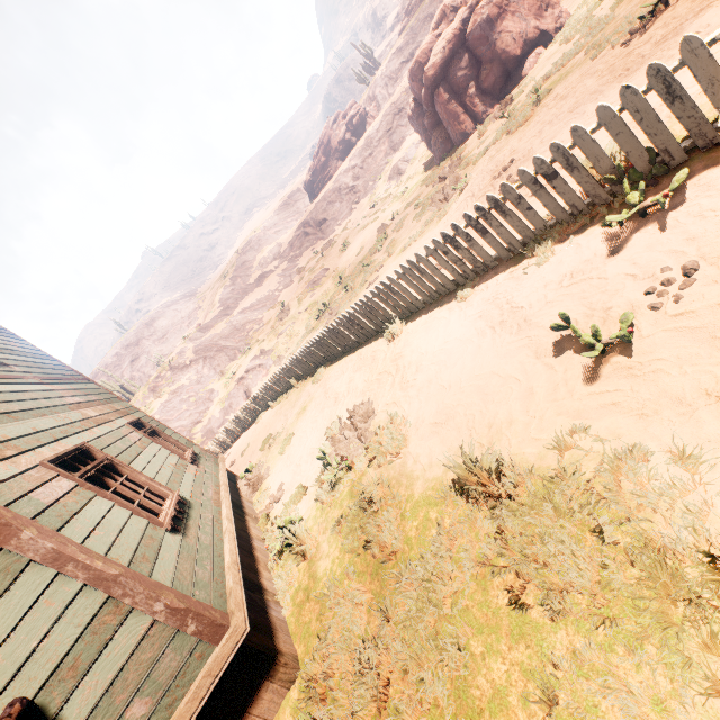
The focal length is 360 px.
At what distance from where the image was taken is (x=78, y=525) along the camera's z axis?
129 inches

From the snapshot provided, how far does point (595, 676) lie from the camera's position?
1828 mm

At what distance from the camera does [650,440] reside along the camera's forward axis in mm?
2326

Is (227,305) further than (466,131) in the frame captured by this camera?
Yes

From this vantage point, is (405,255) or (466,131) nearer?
(405,255)

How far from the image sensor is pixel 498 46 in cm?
1623

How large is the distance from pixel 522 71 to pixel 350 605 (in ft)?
71.3

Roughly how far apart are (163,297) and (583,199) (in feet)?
268

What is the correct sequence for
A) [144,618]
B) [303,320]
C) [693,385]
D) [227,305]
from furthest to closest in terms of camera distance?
[227,305] → [303,320] → [144,618] → [693,385]

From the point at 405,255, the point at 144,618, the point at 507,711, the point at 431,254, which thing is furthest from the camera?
the point at 405,255

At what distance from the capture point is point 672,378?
2453 mm

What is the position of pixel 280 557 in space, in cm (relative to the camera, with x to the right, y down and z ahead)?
(-124, 308, 562)

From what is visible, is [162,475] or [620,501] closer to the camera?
[620,501]

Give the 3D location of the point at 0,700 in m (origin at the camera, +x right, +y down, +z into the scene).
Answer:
(-2.65, 2.51, 2.66)

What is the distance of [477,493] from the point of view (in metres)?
3.10

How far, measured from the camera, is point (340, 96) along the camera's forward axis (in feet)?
234

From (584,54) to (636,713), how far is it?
1235 cm

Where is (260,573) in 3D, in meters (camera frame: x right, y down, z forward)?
(-1.42, 3.04, 5.13)

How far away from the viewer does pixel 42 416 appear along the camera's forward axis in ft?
17.0

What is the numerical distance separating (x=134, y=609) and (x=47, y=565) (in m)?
0.76

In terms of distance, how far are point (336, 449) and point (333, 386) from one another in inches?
155

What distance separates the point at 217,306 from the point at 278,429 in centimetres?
3816

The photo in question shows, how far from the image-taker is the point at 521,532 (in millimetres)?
2598
